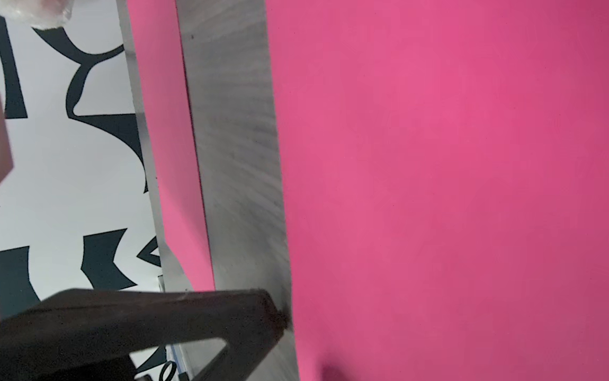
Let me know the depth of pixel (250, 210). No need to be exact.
I'd estimate 13 centimeters.
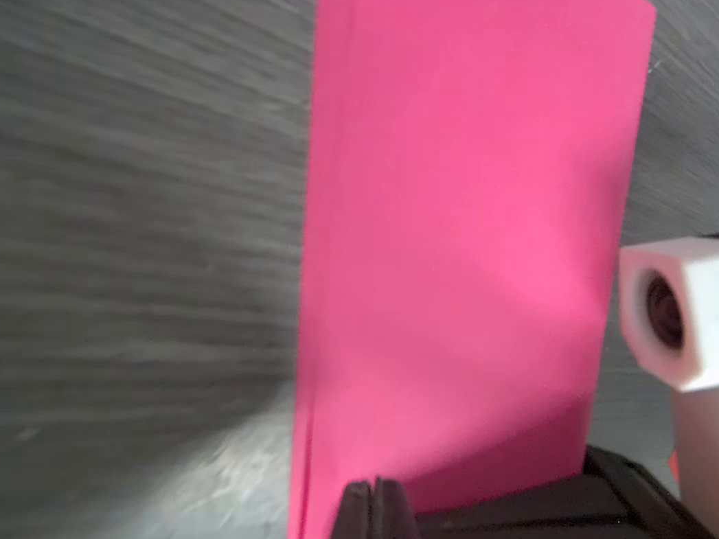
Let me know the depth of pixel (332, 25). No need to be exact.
I'd estimate 10 centimeters.
